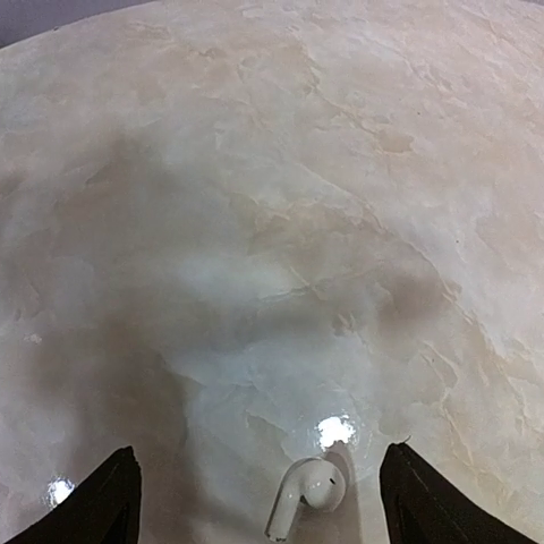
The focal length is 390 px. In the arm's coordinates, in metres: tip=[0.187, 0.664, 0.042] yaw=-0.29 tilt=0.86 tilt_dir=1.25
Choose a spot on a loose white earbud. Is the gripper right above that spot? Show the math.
Loose white earbud: at (306, 490)
Spot straight below the gripper: (258, 463)
Offset right in the picture ≈ 0.014 m
Offset up in the picture ≈ -0.009 m
Picture right, in the arm's axes = (cos(yaw), sin(yaw)) = (cos(-0.29), sin(-0.29)) = (0.958, -0.286)
Picture up, in the arm's axes = (-sin(yaw), cos(yaw)) = (0.286, 0.958)
Move = offset right · picture right + offset up · picture up = 0.014 · (0.958, -0.286) + (-0.009) · (0.286, 0.958) = (0.011, -0.013) m
Goal = tip + move = (0.187, 0.664) + (0.011, -0.013) = (0.198, 0.651) m
Distance to move = √(0.011² + (-0.013)²) = 0.017 m
Lined up (within 0.02 m)? 0.017 < 0.02, so yes
